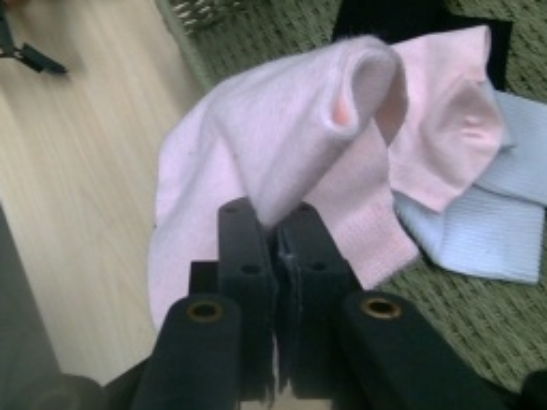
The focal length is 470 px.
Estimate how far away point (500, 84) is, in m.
0.32
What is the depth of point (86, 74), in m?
0.40
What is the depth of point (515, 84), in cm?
32.1
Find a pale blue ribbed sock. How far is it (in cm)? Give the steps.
Position in the image: (509, 198)
Endpoints: (470, 273), (513, 96)
Size in the image = sqrt((513 - 470)^2 + (273 - 96)^2) = 182 px
Actual size ≈ 12.3 cm
Depth = focal length * actual size / size in the image = 470 * 12.3 / 182 = 31.8 cm
